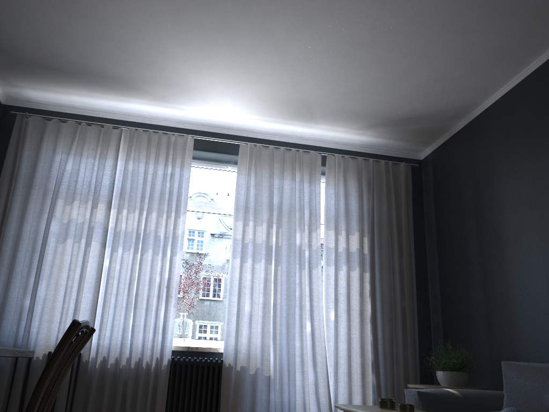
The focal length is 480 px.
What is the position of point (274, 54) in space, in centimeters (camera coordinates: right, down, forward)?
(0, -123, 369)

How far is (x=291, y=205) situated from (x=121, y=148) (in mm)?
1668

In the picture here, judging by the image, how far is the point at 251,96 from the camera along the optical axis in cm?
427

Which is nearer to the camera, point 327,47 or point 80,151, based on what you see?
point 327,47

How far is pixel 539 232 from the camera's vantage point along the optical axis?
135 inches

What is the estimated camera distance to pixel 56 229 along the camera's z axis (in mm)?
4110

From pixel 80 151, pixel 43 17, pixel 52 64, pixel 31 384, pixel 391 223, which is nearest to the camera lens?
pixel 43 17

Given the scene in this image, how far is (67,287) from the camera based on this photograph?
3.96 m

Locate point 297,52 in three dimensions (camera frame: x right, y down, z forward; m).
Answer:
(0.18, -1.23, 3.65)

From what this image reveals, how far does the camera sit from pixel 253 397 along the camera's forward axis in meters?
3.97

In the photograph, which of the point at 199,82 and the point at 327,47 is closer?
the point at 327,47

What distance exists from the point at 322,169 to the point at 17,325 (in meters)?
3.17

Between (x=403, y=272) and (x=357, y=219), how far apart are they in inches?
26.9

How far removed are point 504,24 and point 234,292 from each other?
116 inches

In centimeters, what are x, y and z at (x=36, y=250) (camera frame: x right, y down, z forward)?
(-202, 31, 402)

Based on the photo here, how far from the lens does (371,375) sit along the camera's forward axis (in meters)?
4.29

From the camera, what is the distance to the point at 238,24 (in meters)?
3.38

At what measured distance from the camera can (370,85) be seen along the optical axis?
4.03 m

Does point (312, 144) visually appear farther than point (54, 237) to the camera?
Yes

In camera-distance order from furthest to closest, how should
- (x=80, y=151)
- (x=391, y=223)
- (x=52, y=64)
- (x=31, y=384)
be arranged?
1. (x=391, y=223)
2. (x=80, y=151)
3. (x=52, y=64)
4. (x=31, y=384)

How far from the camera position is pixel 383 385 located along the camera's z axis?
428cm

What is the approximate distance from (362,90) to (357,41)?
66cm

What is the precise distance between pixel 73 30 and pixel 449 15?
8.79 feet
